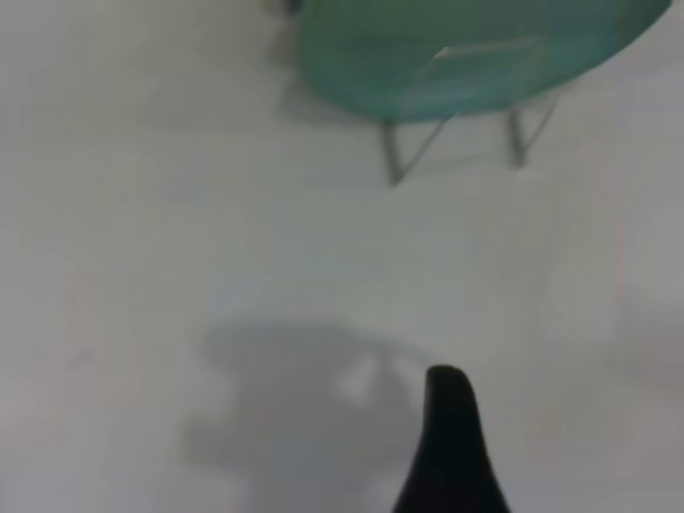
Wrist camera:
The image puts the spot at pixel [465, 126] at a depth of 442 millimetres.
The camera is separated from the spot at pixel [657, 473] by 422 millimetres.
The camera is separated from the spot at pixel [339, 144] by 437 millimetres.
